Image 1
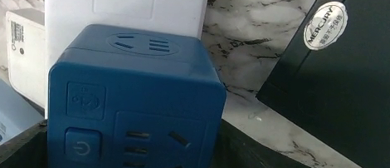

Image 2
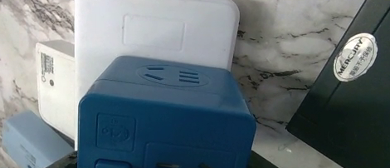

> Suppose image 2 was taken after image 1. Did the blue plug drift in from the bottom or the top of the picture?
the top
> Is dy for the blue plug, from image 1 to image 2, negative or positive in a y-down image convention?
positive
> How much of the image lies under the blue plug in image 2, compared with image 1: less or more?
less
